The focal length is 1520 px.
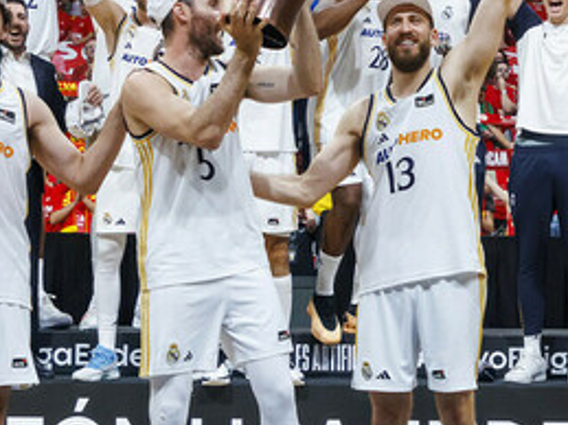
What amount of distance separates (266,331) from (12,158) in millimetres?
1254

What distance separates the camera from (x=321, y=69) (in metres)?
6.26

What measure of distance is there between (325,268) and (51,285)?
2676 millimetres

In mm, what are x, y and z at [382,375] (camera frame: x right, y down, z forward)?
(410, 678, 6292)

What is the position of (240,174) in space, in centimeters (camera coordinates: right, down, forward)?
(-18, -16, 624)

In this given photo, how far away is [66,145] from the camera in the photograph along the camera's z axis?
6.30 m

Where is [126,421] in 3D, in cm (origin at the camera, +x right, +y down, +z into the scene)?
(-97, 130, 958)

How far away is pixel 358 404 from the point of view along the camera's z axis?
9.46 meters

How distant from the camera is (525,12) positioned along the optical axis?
10231 mm

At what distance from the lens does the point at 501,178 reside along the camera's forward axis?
14.5m

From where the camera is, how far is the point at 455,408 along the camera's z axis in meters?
6.32

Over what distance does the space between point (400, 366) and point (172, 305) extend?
976 millimetres

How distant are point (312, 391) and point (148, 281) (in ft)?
11.4

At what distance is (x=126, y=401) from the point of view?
9.55 m

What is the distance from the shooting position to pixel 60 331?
10256 millimetres

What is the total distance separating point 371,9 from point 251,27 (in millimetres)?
3380

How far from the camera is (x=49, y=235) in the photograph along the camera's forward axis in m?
11.3
